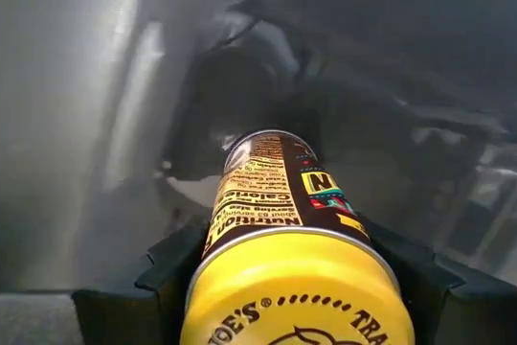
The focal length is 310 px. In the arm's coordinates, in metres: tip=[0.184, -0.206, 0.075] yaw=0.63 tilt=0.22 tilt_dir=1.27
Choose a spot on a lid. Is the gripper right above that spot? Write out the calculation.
Lid: pixel (294, 273)
Going straight down, the gripper lands at: (277, 229)
Gap right in the image: about -0.010 m, after correcting for the viewing angle (in raw pixels, the point is right of the landing spot)
Gap up in the image: about 0.012 m, after correcting for the viewing angle (in raw pixels, the point is below the landing spot)
Image right, in the arm's axes = (cos(yaw), sin(yaw)) = (cos(0.63), sin(0.63)) = (0.808, 0.589)
Image up, in the arm's axes = (-sin(yaw), cos(yaw)) = (-0.589, 0.808)
Move = gap right * image right + gap up * image up = -0.010 * (0.808, 0.589) + 0.012 * (-0.589, 0.808) = (-0.015, 0.004) m
Goal = tip + move = (0.184, -0.206) + (-0.015, 0.004) = (0.169, -0.202) m
Length of the move = sqrt((-0.015)^2 + 0.004^2) = 0.016 m
Lined up (within 0.02 m)? 0.016 < 0.02, so yes
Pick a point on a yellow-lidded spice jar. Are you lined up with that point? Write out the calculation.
Yellow-lidded spice jar: pixel (274, 220)
Going straight down, the gripper lands at: (277, 229)
Gap right in the image: about -0.010 m
Gap up in the image: about 0.017 m
Image right, in the arm's axes = (cos(yaw), sin(yaw)) = (cos(0.63), sin(0.63)) = (0.808, 0.589)
Image up, in the arm's axes = (-sin(yaw), cos(yaw)) = (-0.589, 0.808)
Move = gap right * image right + gap up * image up = -0.010 * (0.808, 0.589) + 0.017 * (-0.589, 0.808) = (-0.018, 0.008) m
Goal = tip + move = (0.184, -0.206) + (-0.018, 0.008) = (0.166, -0.198) m
Length of the move = sqrt((-0.018)^2 + 0.008^2) = 0.01970 m
Lined up (within 0.02 m)? 0.01970 < 0.02, so yes
